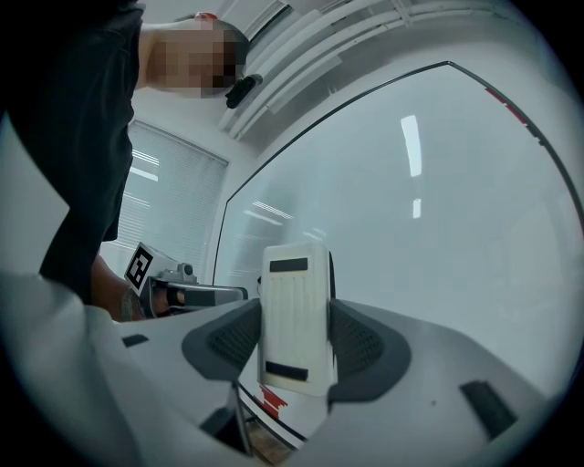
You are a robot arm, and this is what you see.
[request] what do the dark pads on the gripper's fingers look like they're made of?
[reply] black rubber or soft plastic
[request] Distance of the eraser near (295, 302) from camera < 4.2 centimeters? True or false?
[reply] False
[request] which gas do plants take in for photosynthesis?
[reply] carbon dioxide
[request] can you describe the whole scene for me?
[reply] it's a fisheye view from a gripper indoors, with its two dark fingertips pinching a pale ribbed block that has a black strip near each end. behind it is a large glossy board with a dark border, reflecting some lights. on the left there's a person in dark clothes with a pixelated face, another device with a black and white square marker, and a window with blinds.
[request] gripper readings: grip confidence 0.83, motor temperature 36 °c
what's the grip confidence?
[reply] 0.83
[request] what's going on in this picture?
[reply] a gripper is holding a white ribbed object in front of a big whiteboard while a person in a dark shirt stands to the left.
[request] Depth comparison between the spot at (266, 262) and the spot at (192, 147): which is farther?
[reply] spot at (192, 147)
